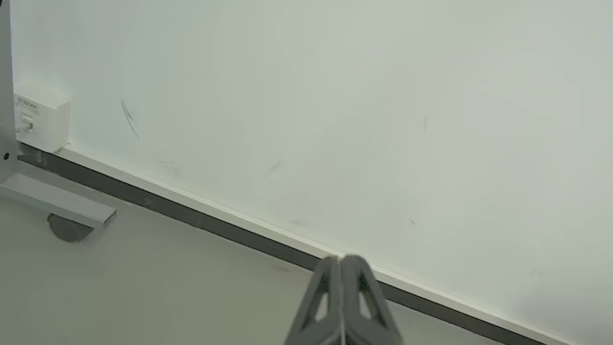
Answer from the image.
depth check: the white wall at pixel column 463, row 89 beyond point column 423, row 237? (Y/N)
N.
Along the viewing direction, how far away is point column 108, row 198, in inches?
Somewhere near 30.5 in.
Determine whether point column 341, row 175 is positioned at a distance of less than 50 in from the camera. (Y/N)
Y.
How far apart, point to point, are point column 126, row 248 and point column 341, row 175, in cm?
Approximately 39.7 cm.
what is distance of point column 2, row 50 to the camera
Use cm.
55.1 cm from the camera.
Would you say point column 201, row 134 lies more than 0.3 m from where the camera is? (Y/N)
Y.
